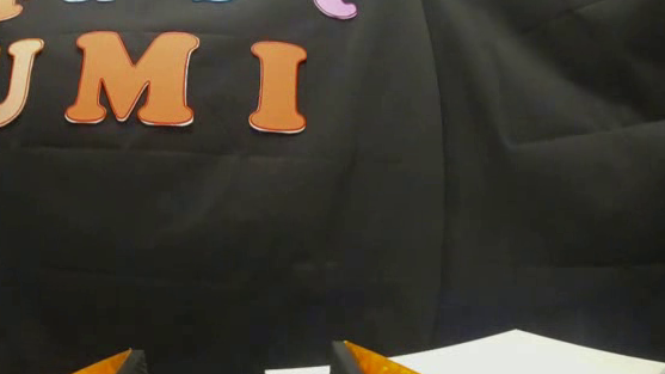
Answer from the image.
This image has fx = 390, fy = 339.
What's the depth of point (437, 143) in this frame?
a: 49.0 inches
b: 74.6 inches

a

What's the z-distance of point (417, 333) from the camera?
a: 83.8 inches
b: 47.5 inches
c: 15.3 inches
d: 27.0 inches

b

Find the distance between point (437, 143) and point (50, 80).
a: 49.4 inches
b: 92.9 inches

a

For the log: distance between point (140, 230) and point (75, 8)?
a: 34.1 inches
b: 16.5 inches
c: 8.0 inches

a

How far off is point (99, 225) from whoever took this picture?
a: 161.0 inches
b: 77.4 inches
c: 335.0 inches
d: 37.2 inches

d

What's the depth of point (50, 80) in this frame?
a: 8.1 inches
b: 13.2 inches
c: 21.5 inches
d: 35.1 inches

d

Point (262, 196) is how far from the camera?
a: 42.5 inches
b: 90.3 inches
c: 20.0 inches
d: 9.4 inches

a

